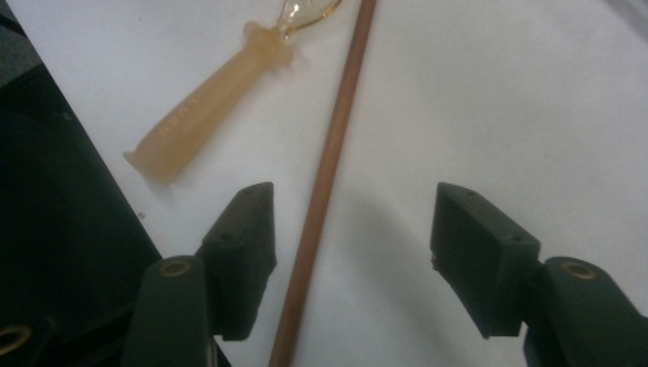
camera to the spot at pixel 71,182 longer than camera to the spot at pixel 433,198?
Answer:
Yes.
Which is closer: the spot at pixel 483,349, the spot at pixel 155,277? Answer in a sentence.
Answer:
The spot at pixel 155,277 is the nearer one.
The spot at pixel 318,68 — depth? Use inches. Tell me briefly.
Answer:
Depth: 5.8 inches.
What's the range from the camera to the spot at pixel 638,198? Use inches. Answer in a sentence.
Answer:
The depth is 5.2 inches.
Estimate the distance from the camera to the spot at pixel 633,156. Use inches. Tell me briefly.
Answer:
5.2 inches from the camera.
